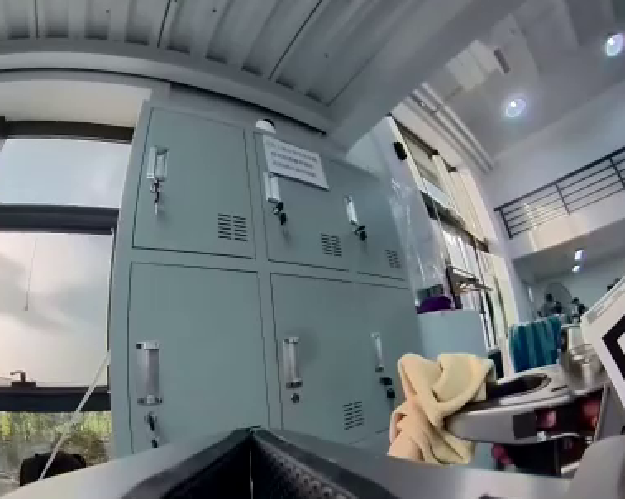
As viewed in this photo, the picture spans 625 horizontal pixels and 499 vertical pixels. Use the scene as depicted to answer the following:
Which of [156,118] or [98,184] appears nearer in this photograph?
[156,118]

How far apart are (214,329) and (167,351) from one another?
0.095m

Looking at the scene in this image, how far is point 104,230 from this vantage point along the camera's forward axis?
3.028ft

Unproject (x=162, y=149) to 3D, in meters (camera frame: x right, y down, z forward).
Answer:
(-0.328, -0.250, 0.512)

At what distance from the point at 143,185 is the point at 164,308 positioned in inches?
10.54

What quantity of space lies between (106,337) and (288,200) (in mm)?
914

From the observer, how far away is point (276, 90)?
1608 millimetres

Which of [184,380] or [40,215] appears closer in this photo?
[184,380]

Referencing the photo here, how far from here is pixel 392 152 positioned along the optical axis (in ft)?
8.785

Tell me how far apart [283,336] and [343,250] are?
329 mm

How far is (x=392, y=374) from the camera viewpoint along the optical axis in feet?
2.219

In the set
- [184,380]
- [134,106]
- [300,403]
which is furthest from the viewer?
[134,106]

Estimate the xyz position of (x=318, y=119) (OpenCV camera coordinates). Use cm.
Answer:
(6.9, -92.9, 180.2)

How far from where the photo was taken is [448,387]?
0.574ft

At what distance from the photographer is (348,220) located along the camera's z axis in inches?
31.98

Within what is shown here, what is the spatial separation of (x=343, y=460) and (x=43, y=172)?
5.499ft

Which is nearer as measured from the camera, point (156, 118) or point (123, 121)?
point (156, 118)

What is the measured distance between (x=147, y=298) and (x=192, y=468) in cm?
39.7

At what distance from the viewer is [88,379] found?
642mm

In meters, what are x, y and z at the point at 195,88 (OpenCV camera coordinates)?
(-0.639, -1.028, 1.358)

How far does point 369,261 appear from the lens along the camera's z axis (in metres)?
0.797

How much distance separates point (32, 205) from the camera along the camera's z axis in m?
0.724

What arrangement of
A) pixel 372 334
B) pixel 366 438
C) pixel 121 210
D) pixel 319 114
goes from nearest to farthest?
1. pixel 121 210
2. pixel 366 438
3. pixel 372 334
4. pixel 319 114
